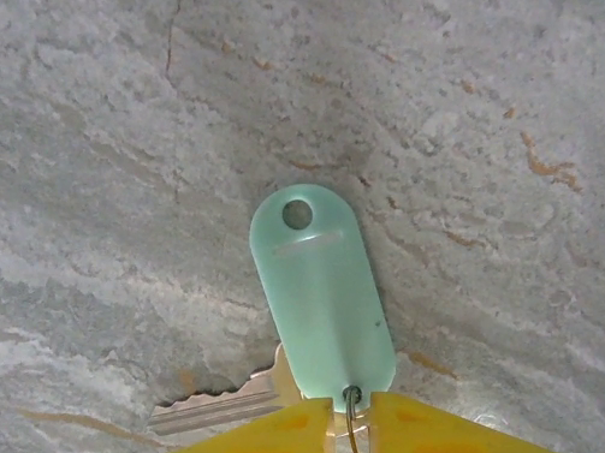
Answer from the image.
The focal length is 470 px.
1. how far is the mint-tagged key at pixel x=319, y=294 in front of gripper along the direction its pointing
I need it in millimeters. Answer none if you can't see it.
14 millimetres.
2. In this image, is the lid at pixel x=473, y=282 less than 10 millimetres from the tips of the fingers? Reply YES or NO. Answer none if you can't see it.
none
